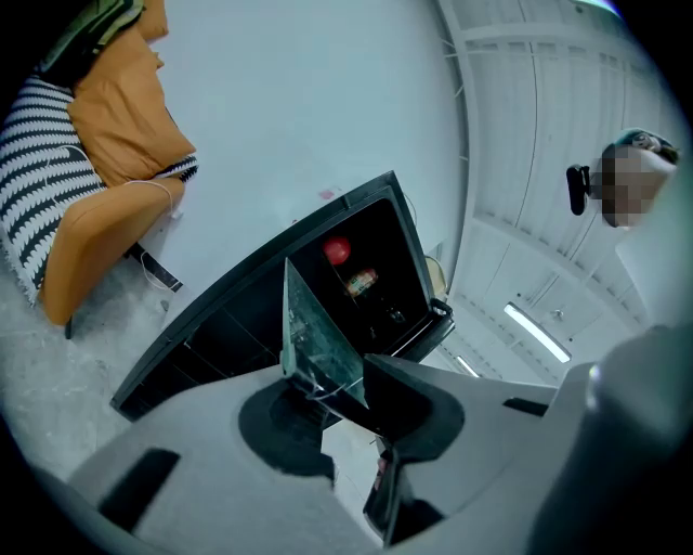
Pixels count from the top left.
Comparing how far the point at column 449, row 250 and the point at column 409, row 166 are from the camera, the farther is the point at column 449, row 250.
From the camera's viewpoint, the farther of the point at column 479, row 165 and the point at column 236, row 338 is the point at column 479, row 165.
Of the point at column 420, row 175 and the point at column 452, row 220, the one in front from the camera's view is the point at column 420, row 175.
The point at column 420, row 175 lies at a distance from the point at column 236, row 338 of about 1.579 m.
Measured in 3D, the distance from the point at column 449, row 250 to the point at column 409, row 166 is 1.691 m.
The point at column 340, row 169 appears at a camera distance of 0.820 m.
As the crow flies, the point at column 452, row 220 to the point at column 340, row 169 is 1.639 m.
